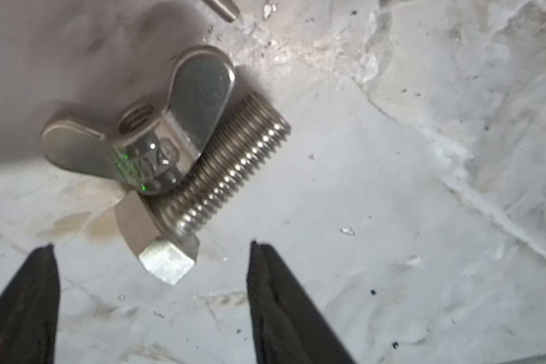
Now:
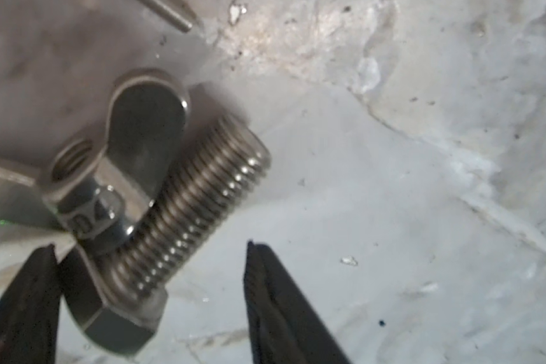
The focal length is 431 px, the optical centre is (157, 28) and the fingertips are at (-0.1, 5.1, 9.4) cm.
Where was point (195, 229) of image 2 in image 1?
[229, 179]
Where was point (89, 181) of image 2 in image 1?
[150, 135]
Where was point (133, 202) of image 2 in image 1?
[185, 153]
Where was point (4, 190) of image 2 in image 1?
[77, 142]
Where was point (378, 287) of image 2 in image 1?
[371, 258]
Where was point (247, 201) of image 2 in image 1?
[270, 164]
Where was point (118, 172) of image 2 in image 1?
[175, 126]
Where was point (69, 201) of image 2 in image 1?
[135, 148]
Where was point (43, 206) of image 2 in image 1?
[111, 154]
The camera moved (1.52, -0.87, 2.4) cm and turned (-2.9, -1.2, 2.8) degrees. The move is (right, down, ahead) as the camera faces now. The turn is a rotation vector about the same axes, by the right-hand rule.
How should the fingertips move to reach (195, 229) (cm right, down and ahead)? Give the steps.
Same point in image 1: (229, 179)
Lens distortion: small
Corrected for the turn = (229, 179) rotated by (2.9, 1.2, -2.8) degrees = (244, 152)
Parallax in y = 152 - 229 = -77 px
Pixels from centre = 152 - 28 = 124 px
Depth = (focal length × move down - pixels from centre × move ahead) / parallax = (431 × (-0.87) - 124 × 2.4) / (-77) = (-374.97 - 297.6) / (-77) = -672.57 / (-77) = 8.7 cm
Right of the camera ≈ 0.8 cm
Down from the camera ≈ 3.8 cm
Offset = (right, down, depth) - fingertips = (0.8, 3.8, 8.7) - (-0.1, 5.1, 9.4) = (0.9, -1.3, -0.7) cm
Between the fingers? maybe
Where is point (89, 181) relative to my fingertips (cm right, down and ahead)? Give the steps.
Same point in image 1: (150, 135)
Lens distortion: small
Corrected for the turn = (150, 135) rotated by (2.9, 1.2, -2.8) degrees = (164, 112)
Parallax in x = 164 - 89 = 75 px
Pixels from centre = 164 - 157 = 7 px
Depth = (focal length × move right - pixels from centre × move ahead) / parallax = (431 × 1.52 - 7 × 2.4) / 75 = (655.12 - 16.8) / 75 = 638.32 / 75 = 8.5 cm
Right of the camera ≈ -1.3 cm
Down from the camera ≈ 2.8 cm
Offset = (right, down, depth) - fingertips = (-1.3, 2.8, 8.5) - (-0.1, 5.1, 9.4) = (-1.2, -2.3, -0.9) cm
Between the fingers? no
